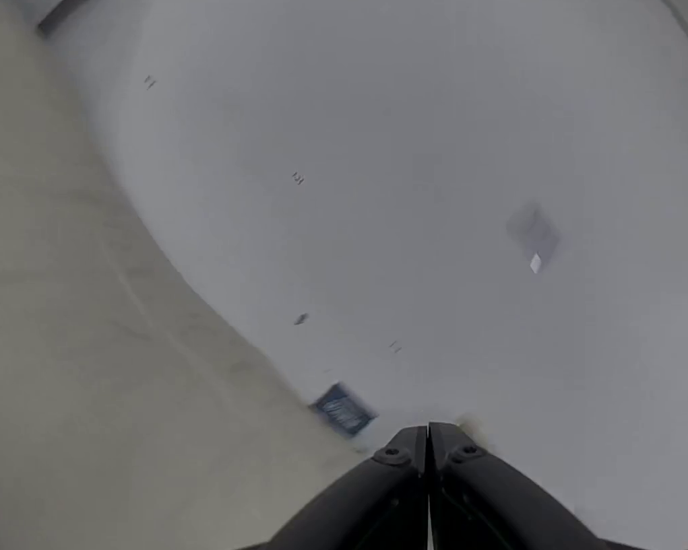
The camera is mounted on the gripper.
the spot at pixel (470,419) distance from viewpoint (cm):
117.0
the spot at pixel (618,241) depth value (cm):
122.2
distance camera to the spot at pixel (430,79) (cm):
118.1
